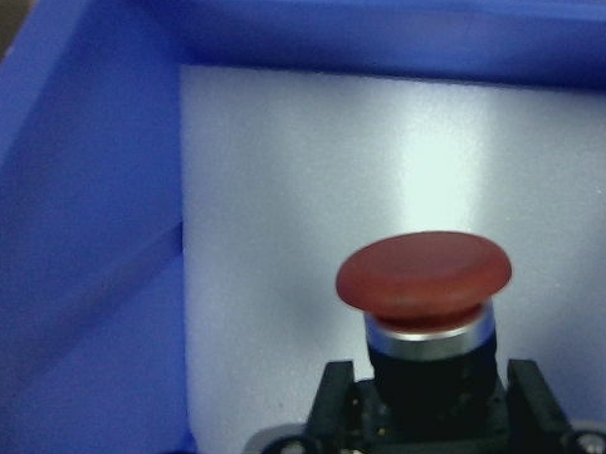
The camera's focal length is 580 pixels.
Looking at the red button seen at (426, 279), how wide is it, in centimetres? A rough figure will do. 4 cm
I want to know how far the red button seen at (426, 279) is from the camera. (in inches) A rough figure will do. 5 in
